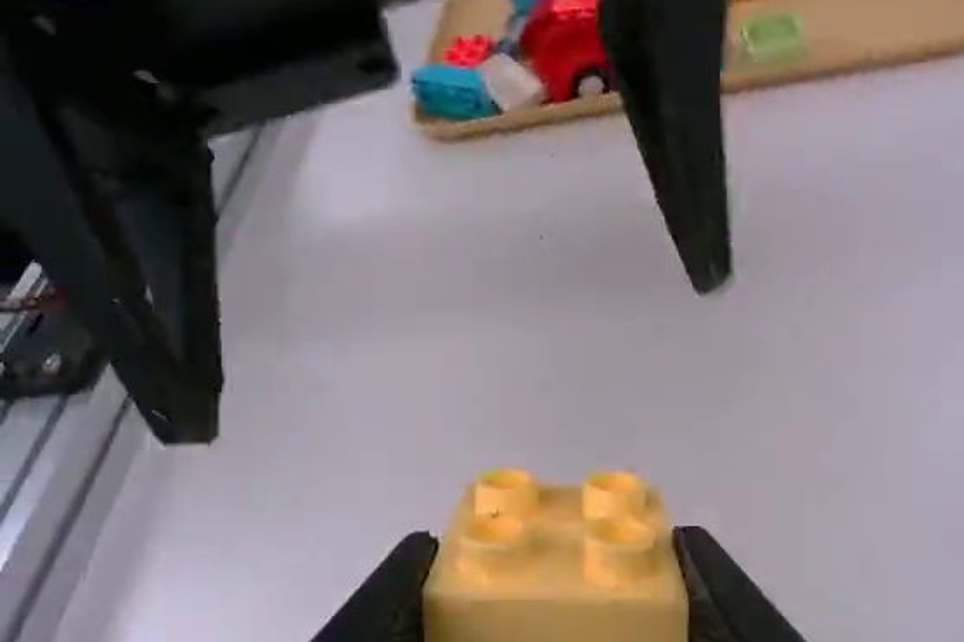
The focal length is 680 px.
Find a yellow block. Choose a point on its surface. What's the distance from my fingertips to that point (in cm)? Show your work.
Where the fingertips would meet: pixel (560, 568), depth ≈ 9.5 cm
Yellow block: pixel (556, 604), depth ≈ 7.9 cm
Ahead = object depth - fingertip depth = 7.9 - 9.5 = -1.6 cm
Right of the fingertips ≈ -0.1 cm
Down from the fingertips ≈ -0.1 cm
Total distance = √(ahead² + right² + down²) = √((-1.6)² + (-0.1)² + (-0.1)²) = 1.6 cm
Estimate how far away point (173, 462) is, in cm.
36.7
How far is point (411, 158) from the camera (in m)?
0.471
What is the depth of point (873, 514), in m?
0.258
